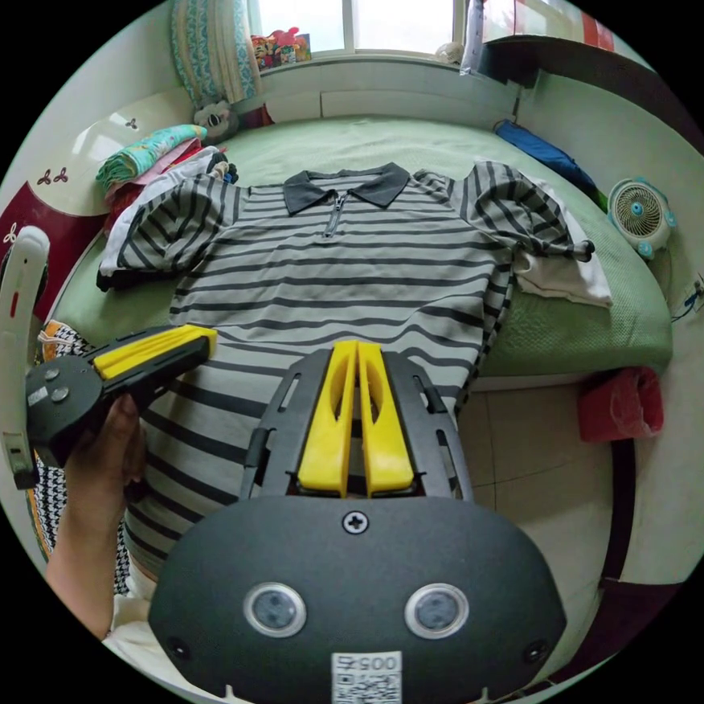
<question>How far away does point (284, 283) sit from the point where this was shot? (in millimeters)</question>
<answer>290 mm</answer>
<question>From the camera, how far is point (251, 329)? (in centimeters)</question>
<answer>27.3 cm</answer>
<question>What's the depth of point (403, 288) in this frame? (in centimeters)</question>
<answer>26.7 cm</answer>
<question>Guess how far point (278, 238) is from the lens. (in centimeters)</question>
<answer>33.9 cm</answer>
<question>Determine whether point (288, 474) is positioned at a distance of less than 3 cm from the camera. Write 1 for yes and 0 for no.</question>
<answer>0</answer>
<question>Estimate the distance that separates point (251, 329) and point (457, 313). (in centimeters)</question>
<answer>24.5 cm</answer>
